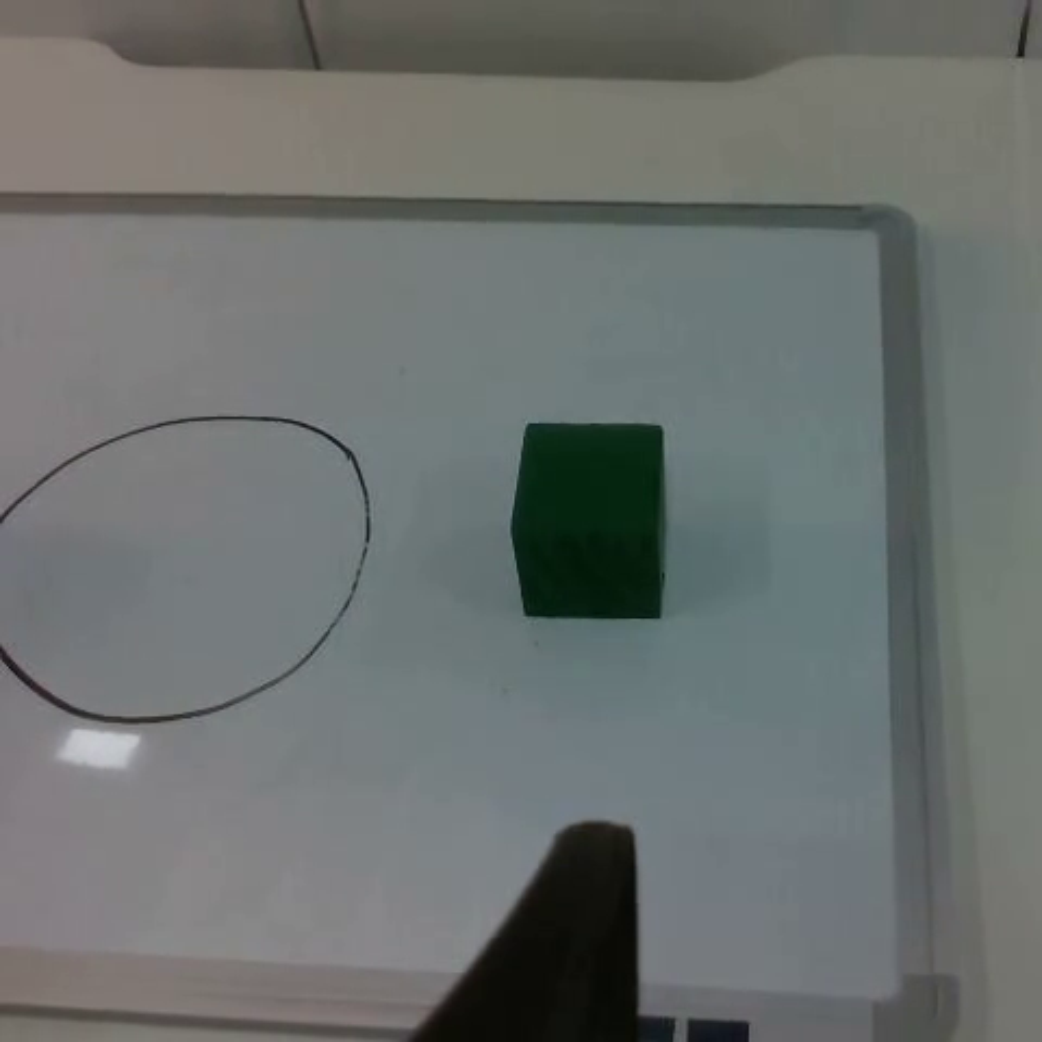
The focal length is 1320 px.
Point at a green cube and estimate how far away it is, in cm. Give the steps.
Position in the image: (589, 519)
Edges: (588, 424), (588, 617)
Span in the image = 617 − 424 = 193 px
True span ≈ 6.8 cm
Depth = focal length × true span ÷ span in the image = 1320 × 6.8 ÷ 193 = 46.5 cm
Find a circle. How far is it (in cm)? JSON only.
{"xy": [181, 565], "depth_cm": 49.7}
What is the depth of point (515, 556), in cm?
49.2
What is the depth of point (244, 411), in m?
0.550
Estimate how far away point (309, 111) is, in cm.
70.2
